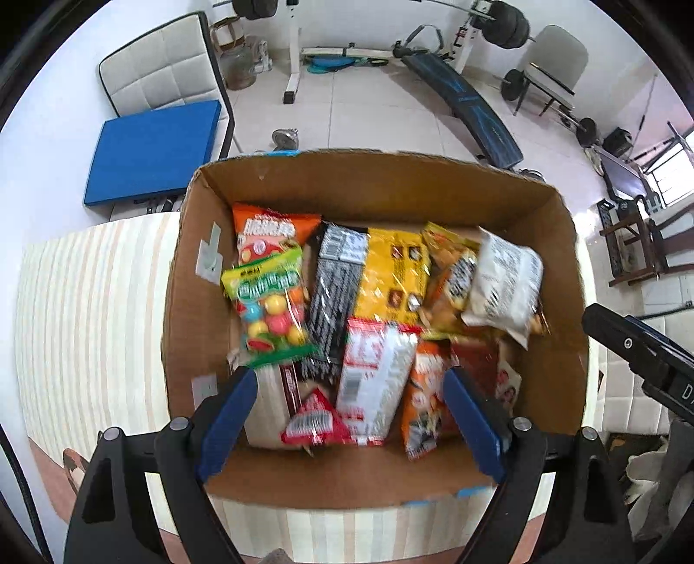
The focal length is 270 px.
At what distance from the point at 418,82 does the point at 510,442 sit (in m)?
2.06

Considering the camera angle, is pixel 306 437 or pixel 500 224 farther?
pixel 500 224

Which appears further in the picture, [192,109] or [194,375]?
[192,109]

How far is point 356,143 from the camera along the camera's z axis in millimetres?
1201

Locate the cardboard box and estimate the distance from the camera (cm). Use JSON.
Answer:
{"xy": [391, 182], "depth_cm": 20.8}

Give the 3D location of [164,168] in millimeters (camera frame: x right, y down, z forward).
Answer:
(-476, -321, 488)

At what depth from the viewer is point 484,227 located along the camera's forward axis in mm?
276

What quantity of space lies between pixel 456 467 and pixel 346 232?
23.7 cm

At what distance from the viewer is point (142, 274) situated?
0.26m

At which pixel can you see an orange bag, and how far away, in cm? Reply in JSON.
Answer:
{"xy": [271, 228], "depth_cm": 22.1}

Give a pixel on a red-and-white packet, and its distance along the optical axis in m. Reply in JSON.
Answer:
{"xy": [373, 382], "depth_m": 0.217}

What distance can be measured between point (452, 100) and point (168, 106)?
1.48 m

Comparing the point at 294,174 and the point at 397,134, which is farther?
the point at 397,134

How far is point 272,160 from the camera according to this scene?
175 millimetres

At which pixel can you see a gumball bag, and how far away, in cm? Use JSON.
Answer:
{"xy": [271, 304], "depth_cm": 20.3}

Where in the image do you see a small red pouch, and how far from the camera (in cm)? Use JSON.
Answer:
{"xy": [315, 423], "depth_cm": 19.1}

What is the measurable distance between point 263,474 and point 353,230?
0.23 metres

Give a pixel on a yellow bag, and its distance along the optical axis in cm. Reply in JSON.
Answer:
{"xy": [393, 273], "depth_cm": 23.8}

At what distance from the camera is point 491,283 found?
205 mm

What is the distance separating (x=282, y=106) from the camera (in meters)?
1.19

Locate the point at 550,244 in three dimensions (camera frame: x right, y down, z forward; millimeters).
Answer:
(205, -52, 212)

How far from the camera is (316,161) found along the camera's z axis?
18.0 centimetres

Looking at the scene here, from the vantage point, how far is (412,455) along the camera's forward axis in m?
0.20
